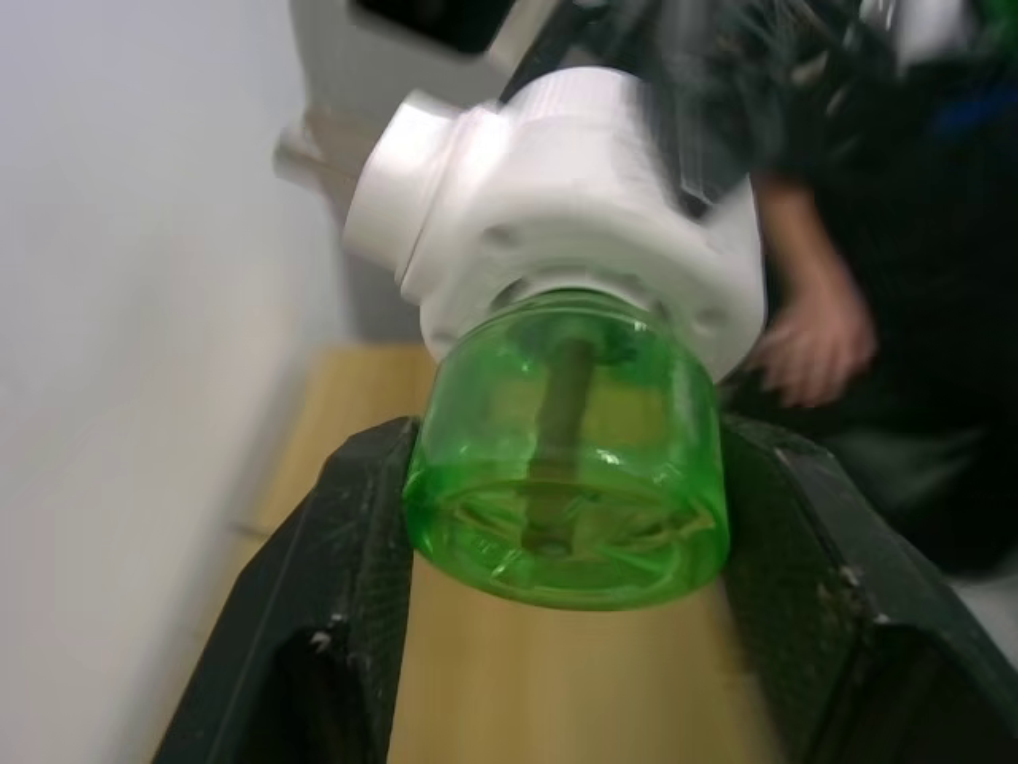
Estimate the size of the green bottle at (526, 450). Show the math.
Real span ~ 3.8 cm
Endpoints: (415, 450), (718, 450)
Span in the image = 718 - 415 = 303 px
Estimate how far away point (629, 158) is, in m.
0.09
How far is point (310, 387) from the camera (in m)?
0.55
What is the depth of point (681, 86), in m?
0.09
